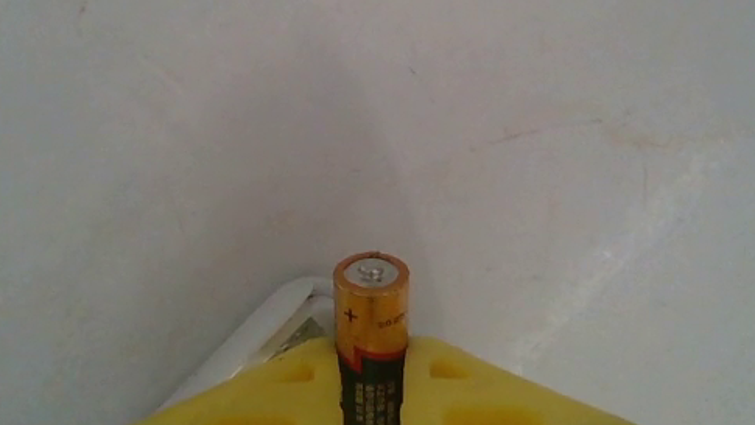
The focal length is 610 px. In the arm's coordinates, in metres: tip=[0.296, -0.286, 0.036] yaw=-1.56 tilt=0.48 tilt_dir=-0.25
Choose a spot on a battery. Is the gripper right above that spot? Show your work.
Battery: pixel (371, 279)
Where the gripper would land: (373, 373)
Gap right in the picture ~ -0.001 m
Gap up in the picture ~ 0.016 m
Picture right, in the arm's axes = (cos(yaw), sin(yaw)) = (cos(-1.56), sin(-1.56)) = (0.011, -1.000)
Picture up, in the arm's axes = (-sin(yaw), cos(yaw)) = (1.000, 0.011)
Move = gap right * picture right + gap up * picture up = -0.001 * (0.011, -1.000) + 0.016 * (1.000, 0.011) = (0.016, 0.001) m
Goal = tip + move = (0.296, -0.286) + (0.016, 0.001) = (0.312, -0.285) m
Distance to move = sqrt(0.016**2 + 0.001**2) = 0.016 m
Lined up (within 0.02 m)? 0.016 < 0.02, so yes
